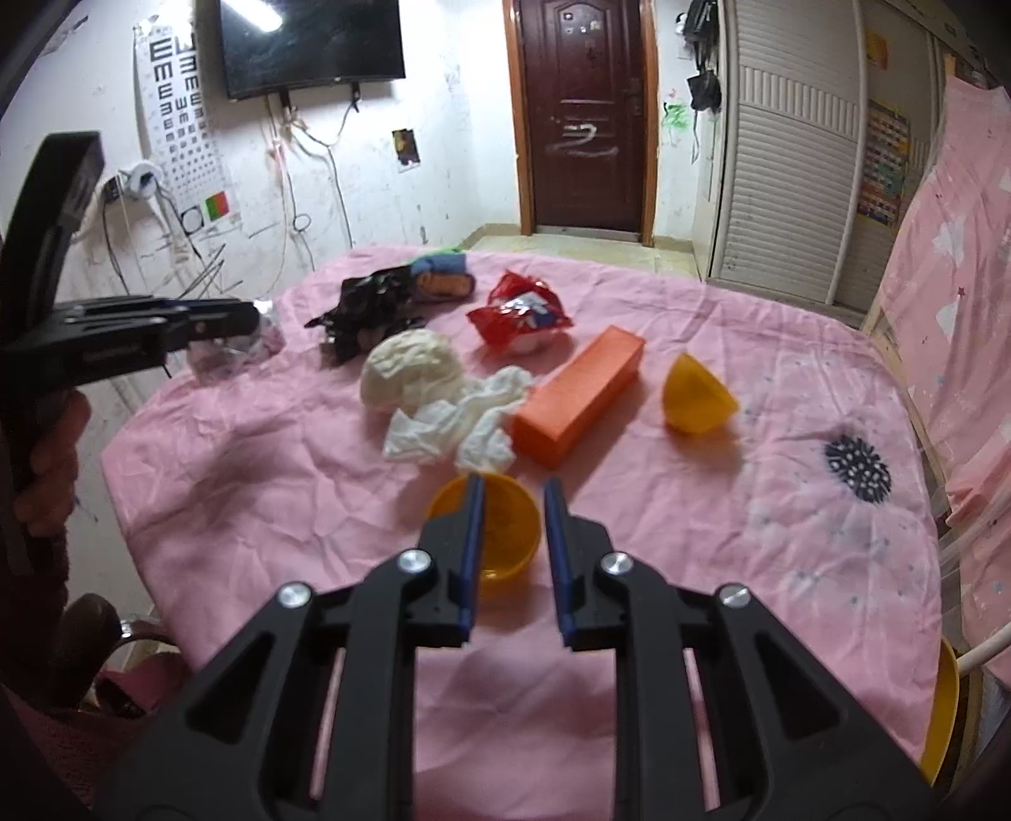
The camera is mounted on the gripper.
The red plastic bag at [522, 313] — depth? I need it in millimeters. 226 millimetres.
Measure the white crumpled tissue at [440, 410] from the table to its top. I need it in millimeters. 37 millimetres.
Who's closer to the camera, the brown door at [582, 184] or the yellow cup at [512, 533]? The yellow cup.
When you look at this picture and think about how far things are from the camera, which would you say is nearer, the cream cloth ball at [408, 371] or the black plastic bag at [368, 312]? The cream cloth ball.
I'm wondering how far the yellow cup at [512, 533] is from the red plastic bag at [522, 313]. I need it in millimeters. 137 millimetres.
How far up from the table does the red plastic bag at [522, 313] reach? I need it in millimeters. 28 millimetres.
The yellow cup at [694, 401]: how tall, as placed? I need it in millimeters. 31 millimetres.
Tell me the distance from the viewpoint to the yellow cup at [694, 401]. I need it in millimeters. 171 millimetres.
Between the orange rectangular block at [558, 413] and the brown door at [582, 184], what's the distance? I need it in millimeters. 2568 millimetres.
